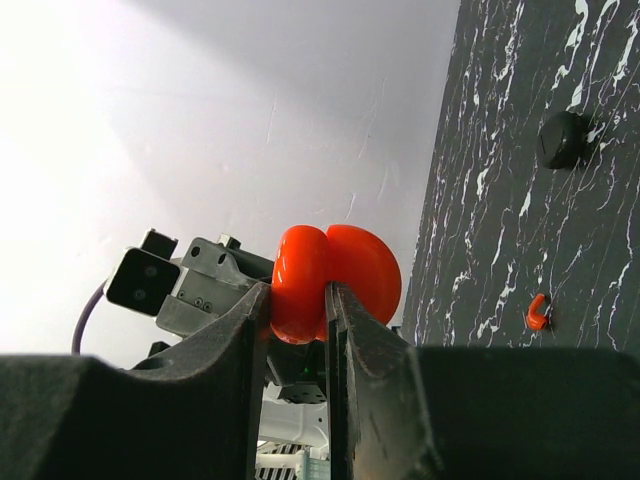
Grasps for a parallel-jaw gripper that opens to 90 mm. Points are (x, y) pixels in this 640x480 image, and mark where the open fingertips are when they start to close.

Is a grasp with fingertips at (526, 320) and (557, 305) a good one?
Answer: Yes

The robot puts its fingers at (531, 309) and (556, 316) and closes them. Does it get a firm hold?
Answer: Yes

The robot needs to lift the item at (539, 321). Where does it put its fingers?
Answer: [[528, 293], [555, 338]]

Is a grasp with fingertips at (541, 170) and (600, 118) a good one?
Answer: Yes

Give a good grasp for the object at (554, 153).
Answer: [[554, 181], [580, 99]]

